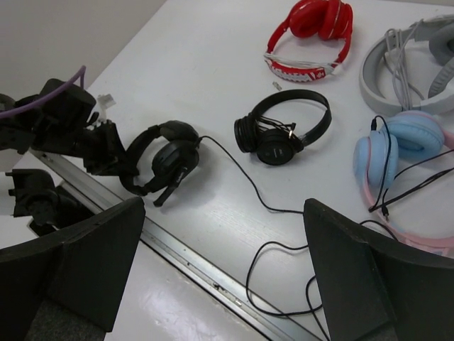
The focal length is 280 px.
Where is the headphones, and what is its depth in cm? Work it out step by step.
Pixel: (274, 145)
Opposite edges: (247, 152), (322, 95)
Size in pixels = sqrt((322 - 247)**2 + (152 - 95)**2) = 94 px
Actual size ~ 17.6 cm
Distance = focal length * actual size / size in pixels = 280 * 17.6 / 94 = 52.4 cm
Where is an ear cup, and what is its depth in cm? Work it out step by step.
Pixel: (420, 136)
Opposite edges: (408, 111), (426, 158)
Size in pixels = sqrt((426 - 408)**2 + (158 - 111)**2) = 50 px
Actual size ~ 7.7 cm
Distance = focal length * actual size / size in pixels = 280 * 7.7 / 50 = 43.1 cm
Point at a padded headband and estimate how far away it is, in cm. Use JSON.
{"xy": [440, 103], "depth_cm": 43.3}
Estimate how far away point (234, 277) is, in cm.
45.8
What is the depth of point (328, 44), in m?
0.62
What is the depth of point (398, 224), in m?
0.42
